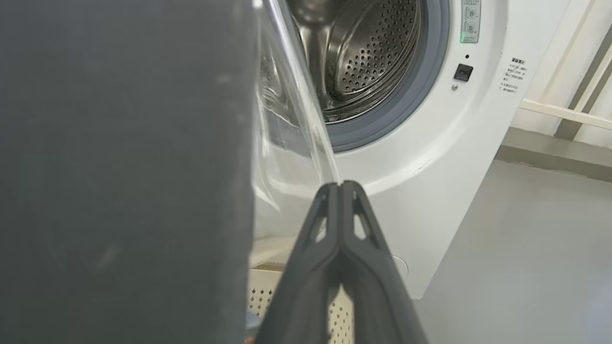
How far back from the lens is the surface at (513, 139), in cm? Roughly 131.8 cm from the viewpoint.
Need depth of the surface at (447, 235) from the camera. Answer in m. Somewhere near 0.589 m.
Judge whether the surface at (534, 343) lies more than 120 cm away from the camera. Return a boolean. False
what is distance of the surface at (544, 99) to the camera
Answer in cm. It's 128.9 cm away.
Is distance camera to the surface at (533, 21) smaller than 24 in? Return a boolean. True
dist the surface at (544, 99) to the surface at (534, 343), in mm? Looks like 983 mm.
